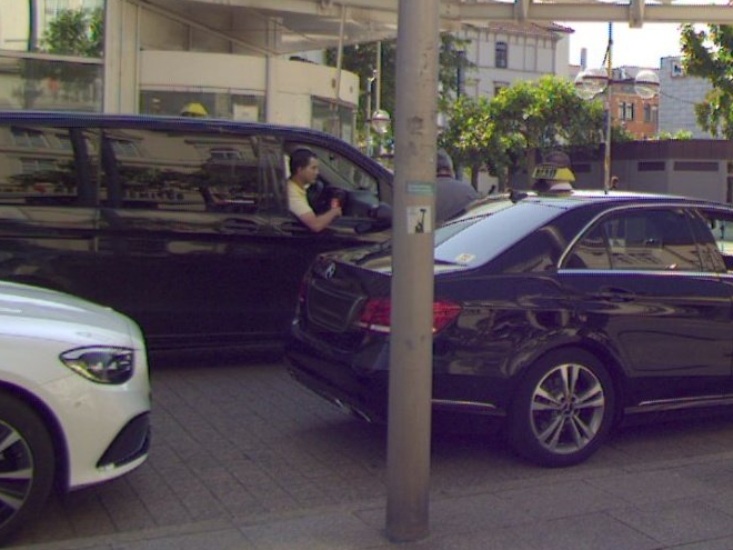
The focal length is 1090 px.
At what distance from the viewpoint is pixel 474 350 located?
18.5 feet

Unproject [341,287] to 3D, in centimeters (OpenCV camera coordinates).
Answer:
(-12, 6, 624)

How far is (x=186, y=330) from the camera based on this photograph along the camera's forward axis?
8376 mm

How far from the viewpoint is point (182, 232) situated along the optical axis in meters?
8.24

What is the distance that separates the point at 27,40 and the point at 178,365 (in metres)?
6.09

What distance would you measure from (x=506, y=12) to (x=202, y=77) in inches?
160

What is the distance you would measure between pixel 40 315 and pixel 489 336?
80.5 inches

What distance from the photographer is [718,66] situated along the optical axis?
17330 mm

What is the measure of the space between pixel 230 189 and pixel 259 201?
225 millimetres

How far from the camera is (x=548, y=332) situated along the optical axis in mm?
5742

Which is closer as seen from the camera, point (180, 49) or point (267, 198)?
point (267, 198)

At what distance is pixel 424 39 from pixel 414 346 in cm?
122

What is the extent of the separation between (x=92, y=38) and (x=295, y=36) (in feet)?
15.1

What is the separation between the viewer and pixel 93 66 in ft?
44.4

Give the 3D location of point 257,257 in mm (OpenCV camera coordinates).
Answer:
(-771, -138, 8363)

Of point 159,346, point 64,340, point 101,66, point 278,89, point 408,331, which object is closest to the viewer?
point 408,331

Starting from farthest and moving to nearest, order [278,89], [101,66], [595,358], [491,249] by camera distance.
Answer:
1. [278,89]
2. [101,66]
3. [595,358]
4. [491,249]

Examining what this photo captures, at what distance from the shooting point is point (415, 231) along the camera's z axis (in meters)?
4.51

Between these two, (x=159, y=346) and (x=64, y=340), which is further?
(x=159, y=346)

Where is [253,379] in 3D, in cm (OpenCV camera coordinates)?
(-75, 69, 797)

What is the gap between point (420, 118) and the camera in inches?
176

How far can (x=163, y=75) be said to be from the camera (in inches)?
551

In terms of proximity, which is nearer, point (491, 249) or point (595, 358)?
point (491, 249)
